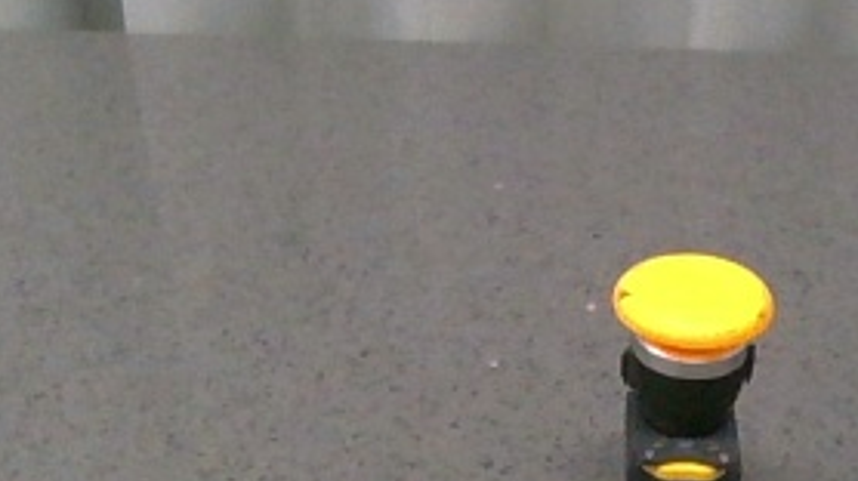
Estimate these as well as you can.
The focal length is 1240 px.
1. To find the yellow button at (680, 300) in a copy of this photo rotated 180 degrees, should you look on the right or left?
left
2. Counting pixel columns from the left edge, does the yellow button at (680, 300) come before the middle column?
no
